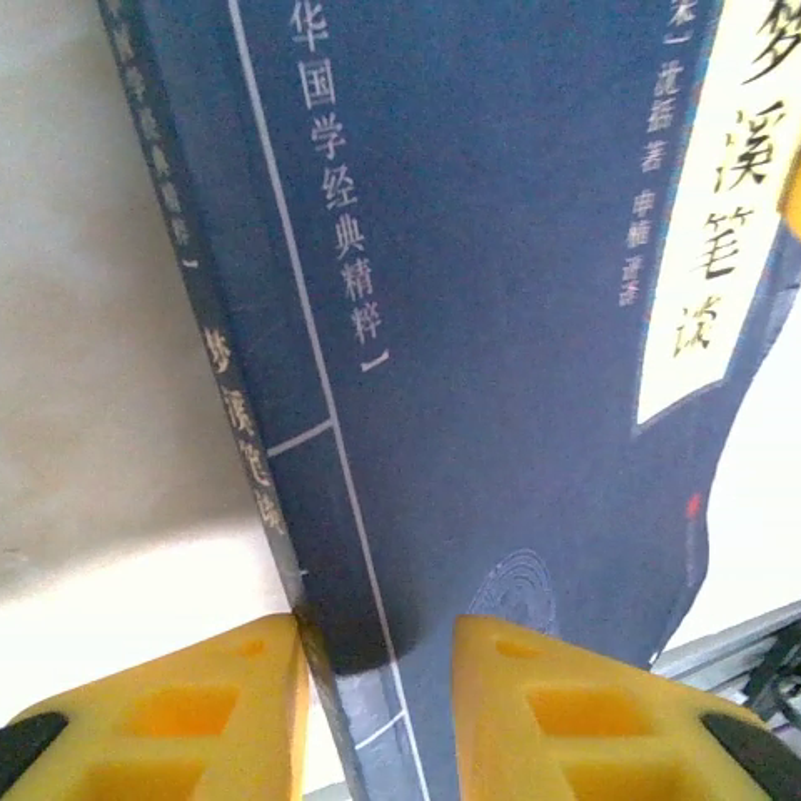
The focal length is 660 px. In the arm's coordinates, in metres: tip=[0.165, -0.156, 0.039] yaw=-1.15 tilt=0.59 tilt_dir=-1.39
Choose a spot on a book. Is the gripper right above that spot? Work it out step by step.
Book: pixel (489, 334)
Going straight down, the gripper lands at: (367, 624)
Offset right in the image ≈ 0.028 m
Offset up in the image ≈ 0.036 m
Image right, in the arm's axes = (cos(yaw), sin(yaw)) = (cos(-1.15), sin(-1.15)) = (0.408, -0.913)
Image up, in the arm's axes = (-sin(yaw), cos(yaw)) = (0.913, 0.408)
Move = offset right × image right + offset up × image up = 0.028 × (0.408, -0.913) + 0.036 × (0.913, 0.408) = (0.044, -0.011) m
Target = tip + move = (0.165, -0.156) + (0.044, -0.011) = (0.209, -0.167) m
Distance to move = √(0.044² + (-0.011)²) = 0.045 m
Lined up (within 0.02 m)? 0.045 ≥ 0.02, so no
